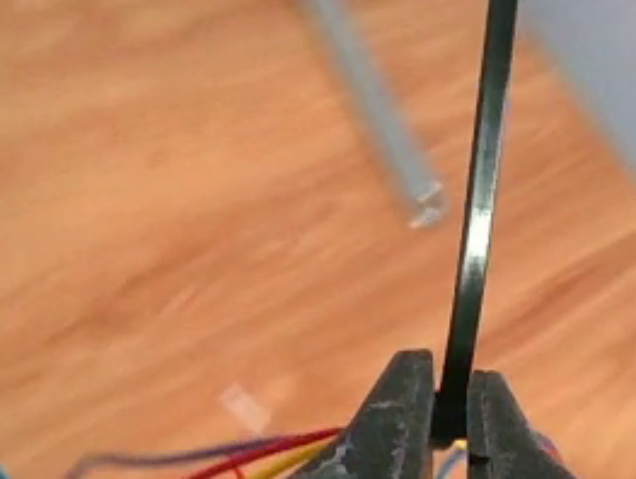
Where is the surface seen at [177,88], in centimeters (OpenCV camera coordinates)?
(-7.6, -8.3, 54.1)

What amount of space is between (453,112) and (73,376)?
1.040 ft

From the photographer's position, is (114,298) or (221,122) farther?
(221,122)

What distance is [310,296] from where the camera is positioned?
20.11 inches

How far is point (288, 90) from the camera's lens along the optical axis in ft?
1.892

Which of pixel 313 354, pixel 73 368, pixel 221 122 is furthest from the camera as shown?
pixel 221 122

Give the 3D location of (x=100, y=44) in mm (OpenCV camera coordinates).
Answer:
(-115, -104, 531)

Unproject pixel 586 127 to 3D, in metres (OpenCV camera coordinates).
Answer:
(0.202, -0.085, 0.693)

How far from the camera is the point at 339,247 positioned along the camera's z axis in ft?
1.756

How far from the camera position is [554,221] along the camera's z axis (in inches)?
24.63

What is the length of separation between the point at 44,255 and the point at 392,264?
7.49 inches

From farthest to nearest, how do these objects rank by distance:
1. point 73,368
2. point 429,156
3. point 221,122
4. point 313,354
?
point 429,156
point 221,122
point 313,354
point 73,368

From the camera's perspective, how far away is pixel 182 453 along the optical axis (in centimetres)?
43.7

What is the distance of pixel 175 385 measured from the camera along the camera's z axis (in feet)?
1.485

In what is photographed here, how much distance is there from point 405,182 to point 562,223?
12.8cm

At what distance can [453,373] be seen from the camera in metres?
0.135

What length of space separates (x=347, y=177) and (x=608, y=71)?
312mm

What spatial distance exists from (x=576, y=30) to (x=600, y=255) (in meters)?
0.230

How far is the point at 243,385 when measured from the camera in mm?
467

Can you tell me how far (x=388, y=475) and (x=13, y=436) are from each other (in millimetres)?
347

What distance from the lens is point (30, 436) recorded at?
41.4 centimetres

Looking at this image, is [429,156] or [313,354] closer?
[313,354]

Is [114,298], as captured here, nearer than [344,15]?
Yes
